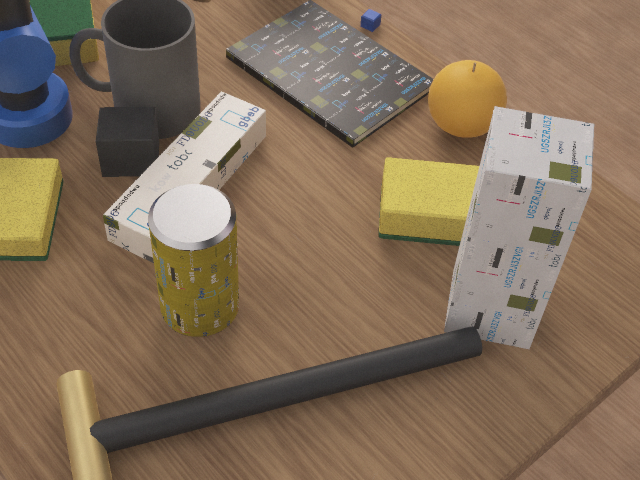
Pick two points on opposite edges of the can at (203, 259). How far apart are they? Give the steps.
Actual size ≈ 6.3 cm
Endpoints: (154, 261), (237, 259)
Apparent size = √((237 - 154)² + (261 - 259)²) = 83 px
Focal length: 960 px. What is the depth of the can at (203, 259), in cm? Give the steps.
Depth = focal length × actual size / apparent size = 960 × 6.3 / 83 = 72.9 cm
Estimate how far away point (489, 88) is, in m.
0.910
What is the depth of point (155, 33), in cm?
94.1
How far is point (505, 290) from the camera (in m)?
0.749
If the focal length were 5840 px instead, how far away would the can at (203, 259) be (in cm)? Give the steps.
Depth = focal length × actual size / apparent size = 5840 × 6.3 / 83 = 443.3 cm
